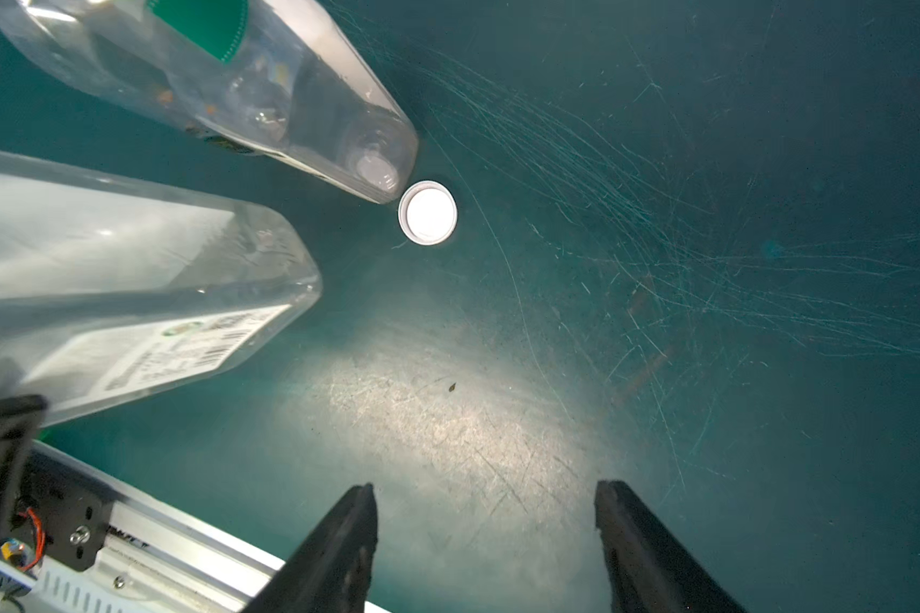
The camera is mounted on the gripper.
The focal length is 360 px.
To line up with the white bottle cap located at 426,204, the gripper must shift left.
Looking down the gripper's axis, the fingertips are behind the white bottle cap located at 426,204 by 8.0 inches.
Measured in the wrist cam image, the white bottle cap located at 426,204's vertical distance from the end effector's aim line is 1.1 inches up.
